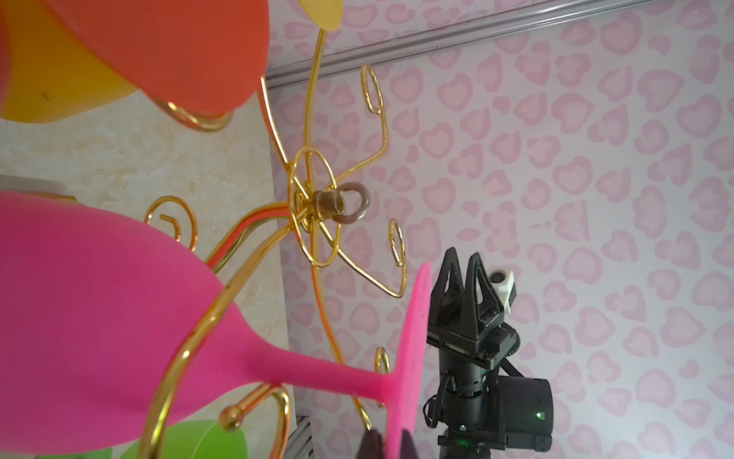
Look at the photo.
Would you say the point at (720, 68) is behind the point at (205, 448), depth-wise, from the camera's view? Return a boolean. true
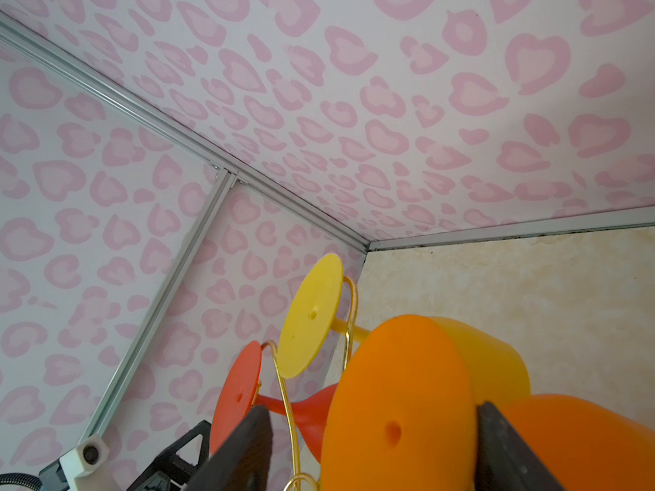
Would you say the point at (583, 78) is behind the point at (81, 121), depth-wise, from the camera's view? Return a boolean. false
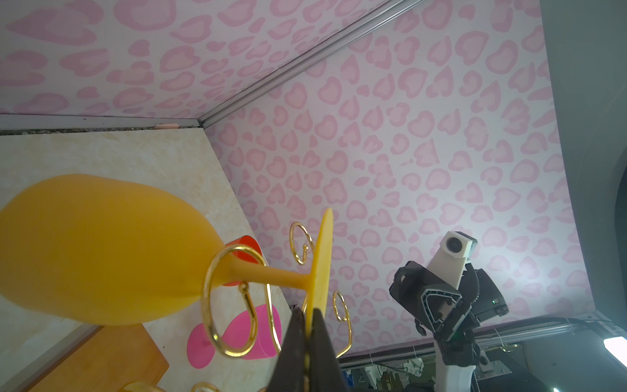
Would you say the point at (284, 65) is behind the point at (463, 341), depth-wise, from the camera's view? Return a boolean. true
